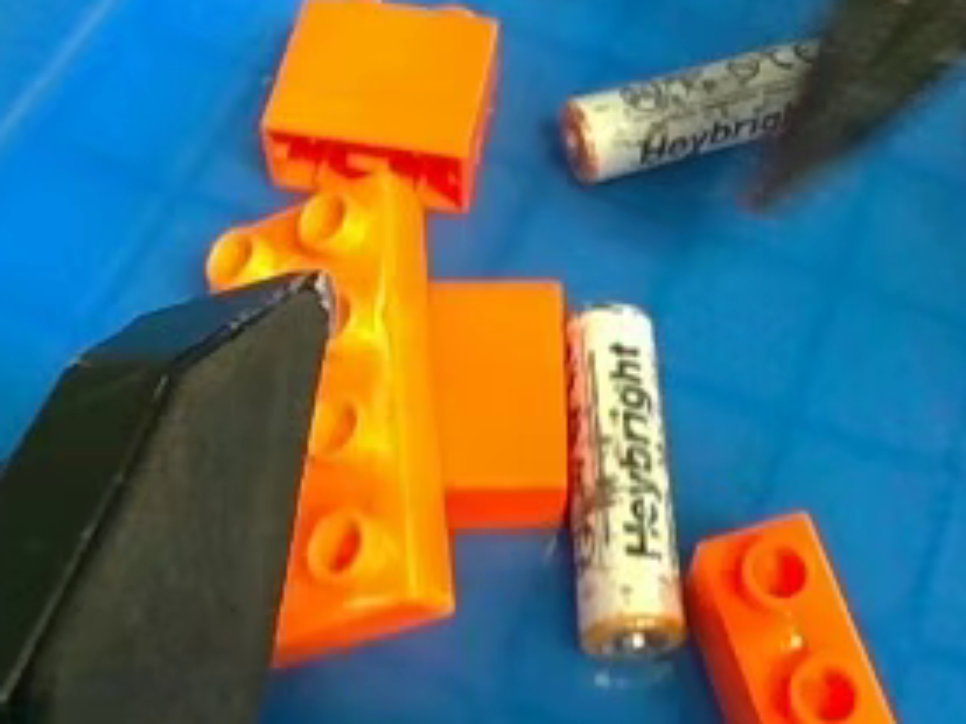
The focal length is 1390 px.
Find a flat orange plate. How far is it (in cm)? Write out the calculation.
Pixel: (498, 400)
Edges: (498, 281), (498, 529)
Span in the image = 529 − 281 = 248 px
True span ≈ 3.2 cm
Depth = focal length × true span ÷ span in the image = 1390 × 3.2 ÷ 248 = 17.9 cm
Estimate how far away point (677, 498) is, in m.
0.18
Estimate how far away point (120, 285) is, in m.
0.19
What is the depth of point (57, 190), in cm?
19.6
